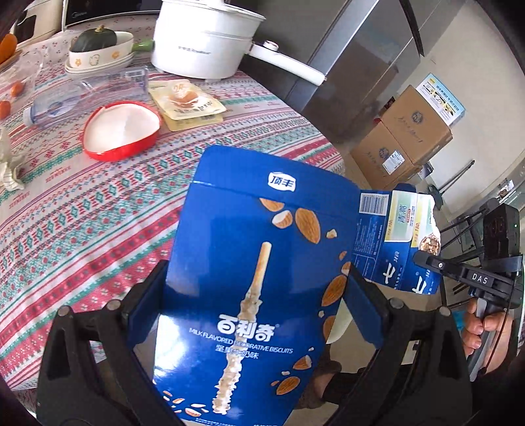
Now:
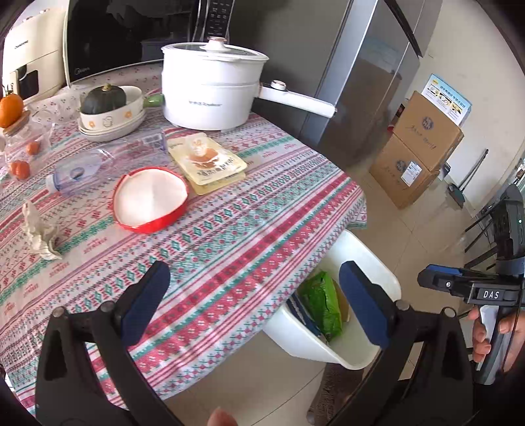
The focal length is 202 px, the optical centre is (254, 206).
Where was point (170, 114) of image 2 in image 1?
[157, 60]
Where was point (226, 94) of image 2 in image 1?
[216, 43]
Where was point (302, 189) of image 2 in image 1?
[280, 142]
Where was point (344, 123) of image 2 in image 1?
[332, 100]
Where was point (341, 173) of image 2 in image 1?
[323, 137]
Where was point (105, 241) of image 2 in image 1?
[68, 170]
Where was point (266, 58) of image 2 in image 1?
[263, 18]
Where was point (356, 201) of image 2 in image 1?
[335, 164]
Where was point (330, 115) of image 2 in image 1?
[319, 83]
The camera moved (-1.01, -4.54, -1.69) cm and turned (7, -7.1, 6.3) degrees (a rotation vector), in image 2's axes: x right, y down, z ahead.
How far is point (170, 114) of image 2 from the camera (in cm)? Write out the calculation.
Match in image 1: (157, 60)
Lens distortion: too large to triangulate
Depth by eye: about 37.2 cm
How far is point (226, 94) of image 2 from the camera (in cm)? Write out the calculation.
Match in image 1: (216, 43)
Lens distortion: too large to triangulate
Depth by eye: about 34.1 cm
